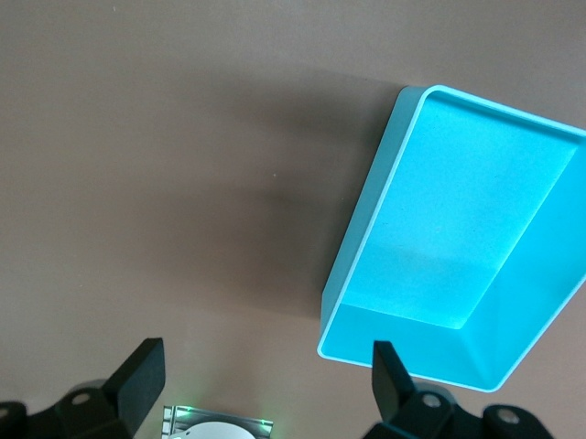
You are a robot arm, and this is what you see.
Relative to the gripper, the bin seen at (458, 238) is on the right.
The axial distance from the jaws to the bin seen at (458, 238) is 30 cm.
